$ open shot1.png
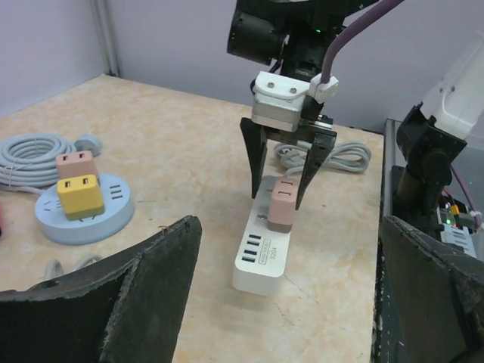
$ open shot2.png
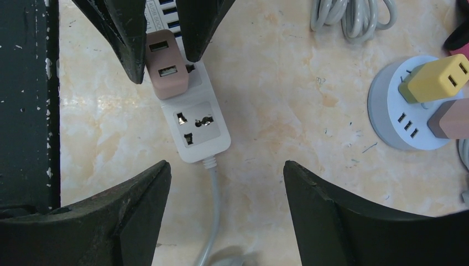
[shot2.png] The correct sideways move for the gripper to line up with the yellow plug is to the right.
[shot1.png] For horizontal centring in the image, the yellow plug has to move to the right.
